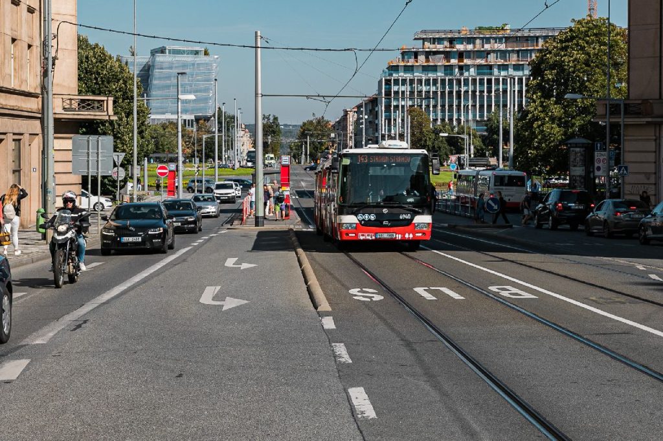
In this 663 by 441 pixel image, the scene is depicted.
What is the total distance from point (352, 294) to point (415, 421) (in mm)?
8353

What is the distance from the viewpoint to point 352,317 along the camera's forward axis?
11.8m

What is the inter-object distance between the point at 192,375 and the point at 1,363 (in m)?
1.95

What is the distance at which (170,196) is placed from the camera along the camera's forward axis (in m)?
70.1

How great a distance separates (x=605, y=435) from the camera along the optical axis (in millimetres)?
5977

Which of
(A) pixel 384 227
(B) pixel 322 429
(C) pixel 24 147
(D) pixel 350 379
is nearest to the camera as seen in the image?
(B) pixel 322 429

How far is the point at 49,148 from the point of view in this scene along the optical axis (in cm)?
2848

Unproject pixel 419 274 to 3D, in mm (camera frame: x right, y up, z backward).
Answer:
(1672, -1030, -18344)

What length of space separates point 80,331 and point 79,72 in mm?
61201

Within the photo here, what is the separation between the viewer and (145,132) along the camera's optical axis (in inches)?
2948

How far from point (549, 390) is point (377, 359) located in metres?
1.85

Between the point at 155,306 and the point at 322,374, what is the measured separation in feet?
18.9

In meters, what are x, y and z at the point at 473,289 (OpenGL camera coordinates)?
(2.28, -1.11, -15.45)

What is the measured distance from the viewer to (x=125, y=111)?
223 feet

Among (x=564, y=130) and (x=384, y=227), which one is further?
(x=564, y=130)

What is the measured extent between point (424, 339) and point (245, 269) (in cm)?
996

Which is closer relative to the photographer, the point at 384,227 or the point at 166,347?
the point at 166,347

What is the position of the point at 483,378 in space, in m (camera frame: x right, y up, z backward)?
(1.24, -1.29, -7.85)

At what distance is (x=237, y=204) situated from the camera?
7738 cm

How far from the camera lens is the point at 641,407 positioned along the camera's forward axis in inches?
267

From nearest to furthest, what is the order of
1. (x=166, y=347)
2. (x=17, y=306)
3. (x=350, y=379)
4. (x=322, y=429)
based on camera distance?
(x=322, y=429) → (x=350, y=379) → (x=166, y=347) → (x=17, y=306)

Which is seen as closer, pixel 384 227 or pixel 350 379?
pixel 350 379

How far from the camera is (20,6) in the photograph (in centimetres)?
3728
